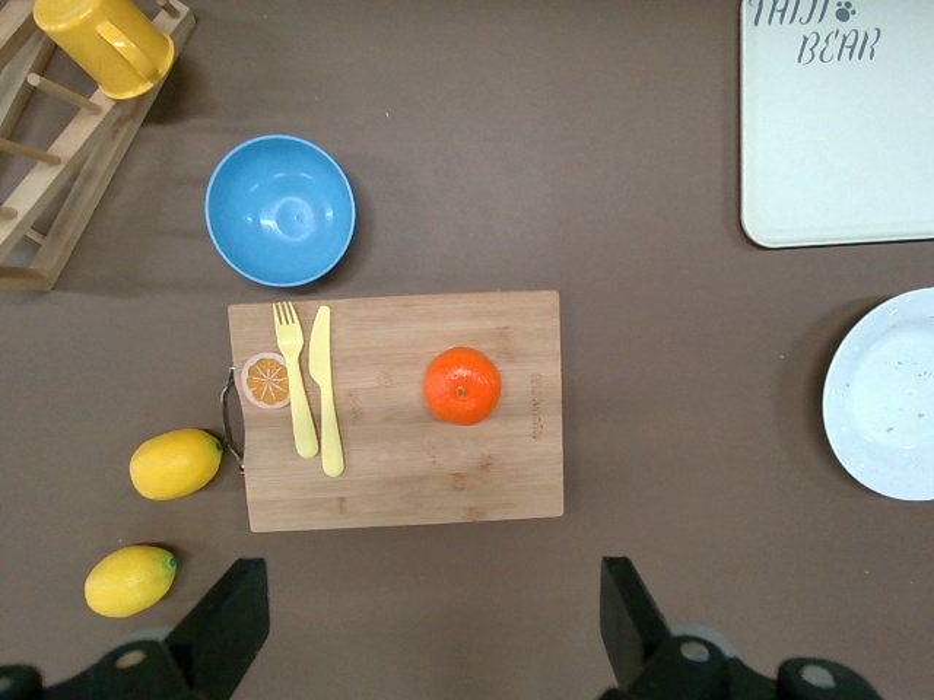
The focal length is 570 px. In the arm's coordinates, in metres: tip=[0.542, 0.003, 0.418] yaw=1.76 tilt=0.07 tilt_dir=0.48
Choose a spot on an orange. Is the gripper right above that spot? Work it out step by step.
Orange: pixel (461, 378)
Spot straight below the gripper: (452, 362)
Gap right in the picture ≈ 0.009 m
Gap up in the picture ≈ -0.014 m
Picture right, in the arm's axes = (cos(yaw), sin(yaw)) = (cos(1.76), sin(1.76)) = (-0.188, 0.982)
Picture up, in the arm's axes = (-sin(yaw), cos(yaw)) = (-0.982, -0.188)
Move = gap right × picture right + gap up × picture up = 0.009 × (-0.188, 0.982) + (-0.014) × (-0.982, -0.188) = (0.012, 0.011) m
New position = tip + move = (0.542, 0.003) + (0.012, 0.011) = (0.554, 0.014) m
Length of the move = √(0.012² + 0.011²) = 0.016 m
Lined up (within 0.02 m)? 0.016 < 0.02, so yes
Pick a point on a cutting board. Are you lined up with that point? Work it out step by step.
Cutting board: pixel (419, 470)
Spot straight below the gripper: (452, 362)
Gap right in the picture ≈ -0.037 m
Gap up in the picture ≈ -0.120 m
Picture right, in the arm's axes = (cos(yaw), sin(yaw)) = (cos(1.76), sin(1.76)) = (-0.188, 0.982)
Picture up, in the arm's axes = (-sin(yaw), cos(yaw)) = (-0.982, -0.188)
Move = gap right × picture right + gap up × picture up = -0.037 × (-0.188, 0.982) + (-0.120) × (-0.982, -0.188) = (0.125, -0.014) m
New position = tip + move = (0.542, 0.003) + (0.125, -0.014) = (0.667, -0.011) m
Length of the move = √(0.125² + (-0.014)²) = 0.126 m
Lined up (within 0.02 m)? 0.126 ≥ 0.02, so no
